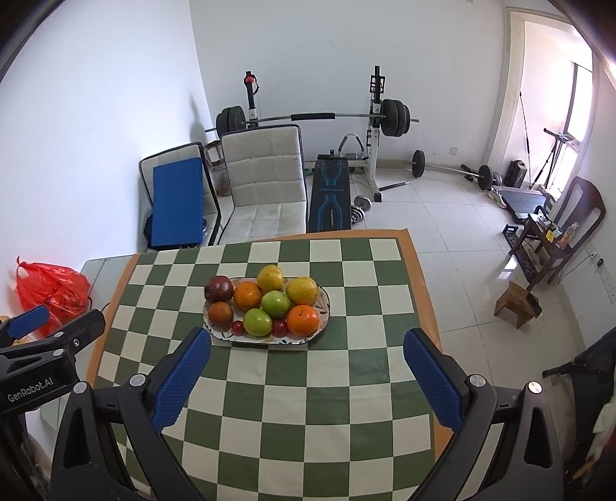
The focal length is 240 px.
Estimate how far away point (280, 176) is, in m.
1.144
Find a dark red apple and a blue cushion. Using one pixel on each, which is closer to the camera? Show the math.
Dark red apple: pixel (219, 288), depth ≈ 47.0 cm
Blue cushion: pixel (178, 181), depth ≈ 101.8 cm
Depths: 47.0 < 101.8
Closer to the camera: dark red apple
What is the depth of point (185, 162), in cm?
100.2
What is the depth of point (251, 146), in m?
1.040
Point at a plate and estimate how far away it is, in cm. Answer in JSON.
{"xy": [322, 305], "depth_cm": 49.2}
